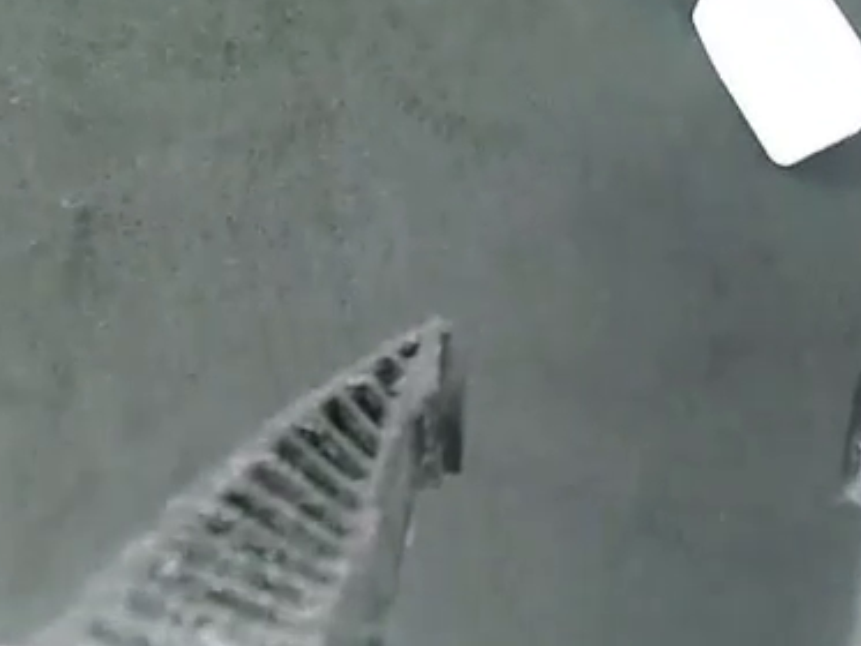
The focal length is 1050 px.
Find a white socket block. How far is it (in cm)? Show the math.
Location: (792, 56)
Endpoints: (727, 89), (843, 14)
Size in pixels = √((843 − 727)² + (89 − 14)²) = 138 px
True size ≈ 3.6 cm
Distance from the camera = focal length × true size ÷ size in pixels = 1050 × 3.6 ÷ 138 = 27.4 cm
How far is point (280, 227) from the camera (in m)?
0.246
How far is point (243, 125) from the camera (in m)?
0.249
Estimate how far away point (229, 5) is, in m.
0.255
